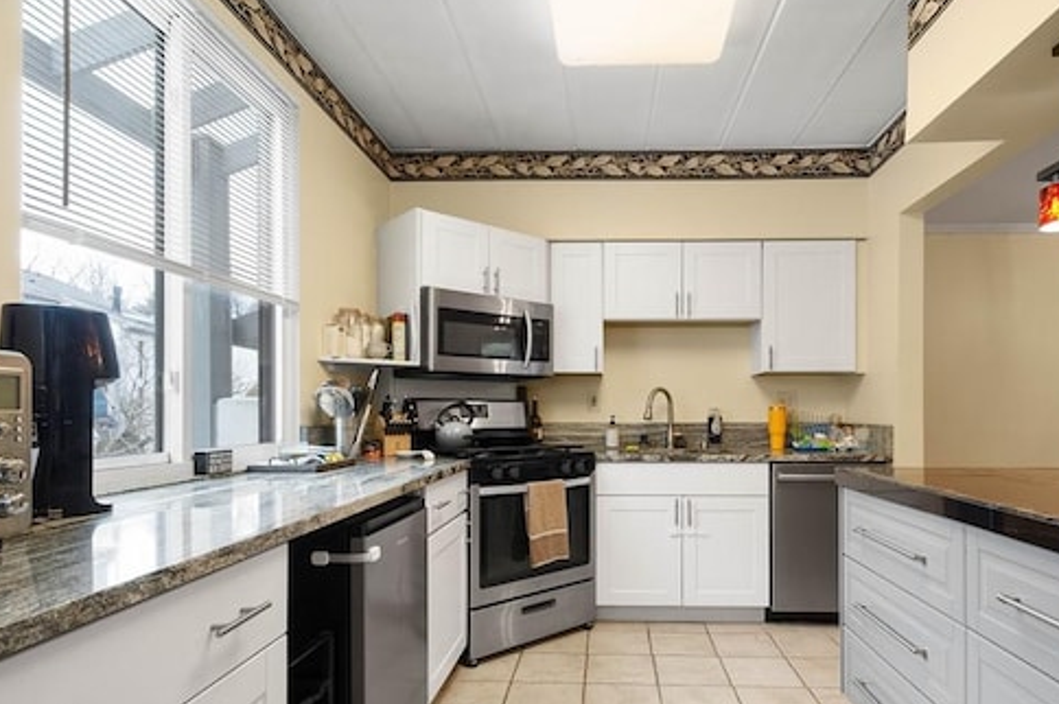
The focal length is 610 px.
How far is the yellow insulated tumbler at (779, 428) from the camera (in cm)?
366.4
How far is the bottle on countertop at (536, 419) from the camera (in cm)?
374.6
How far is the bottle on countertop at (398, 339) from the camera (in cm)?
314.1
